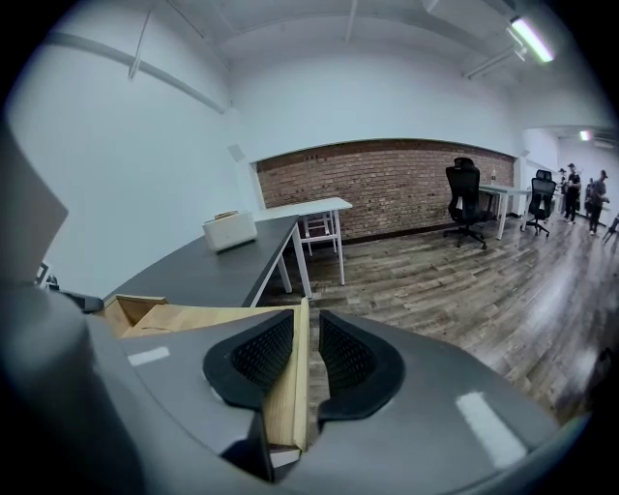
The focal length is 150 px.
**Question:** distance camera the spot at (222, 154)
A rough figure will do. Reply in plain English.
**Answer:** As far as I can tell, the spot at (222, 154) is 1.3 m from the camera.

**Question:** The spot at (414, 134) — depth? A rough figure will do. Reply in plain English.
**Answer:** From the viewpoint of this photo, the spot at (414, 134) is 1.4 m away.

**Question:** The spot at (264, 116) closer than the spot at (368, 287)?
**Answer:** No.

**Question:** Estimate depth: the spot at (241, 279). A rough figure will do. Reply in plain English.
**Answer:** In this image, the depth of the spot at (241, 279) is roughly 0.3 m.

**Question:** Tell me if the spot at (412, 197) is farther away than the spot at (397, 278).
**Answer:** Yes.

**Question:** What's the 3D distance the spot at (368, 287) to the spot at (397, 278)? A rough figure will do. Reply in plain English.
**Answer:** From the spot at (368, 287) to the spot at (397, 278) it is 0.3 m.

**Question:** Between the spot at (412, 197) and the spot at (222, 154), what's the distance? A rough figure will do. Reply in plain English.
**Answer:** The spot at (412, 197) and the spot at (222, 154) are 2.5 m apart.

**Question:** I need the actual distance from the spot at (241, 279) to the spot at (414, 134), not the on-screen one. A rough figure will do. Reply in plain English.
**Answer:** The segment joining the spot at (241, 279) and the spot at (414, 134) has a length of 2.4 m.

